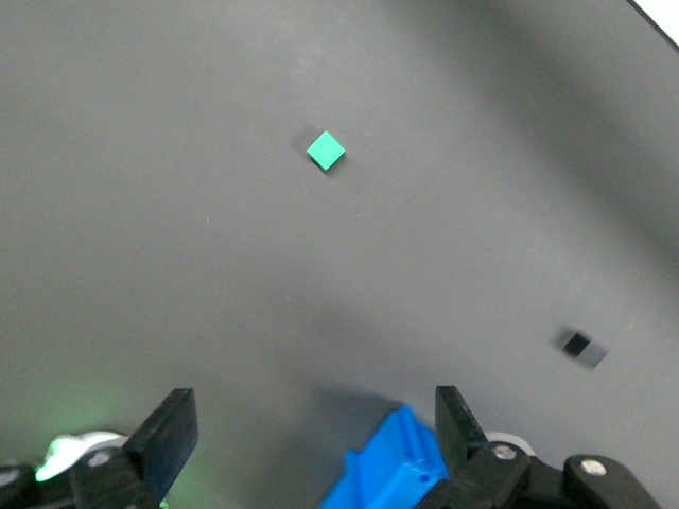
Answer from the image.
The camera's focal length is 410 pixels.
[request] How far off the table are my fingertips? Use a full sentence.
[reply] The tool tip's height over the table is 43 centimeters.
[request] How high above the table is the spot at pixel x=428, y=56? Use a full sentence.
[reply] Relative to the table, the height of the spot at pixel x=428, y=56 is 0 centimeters.
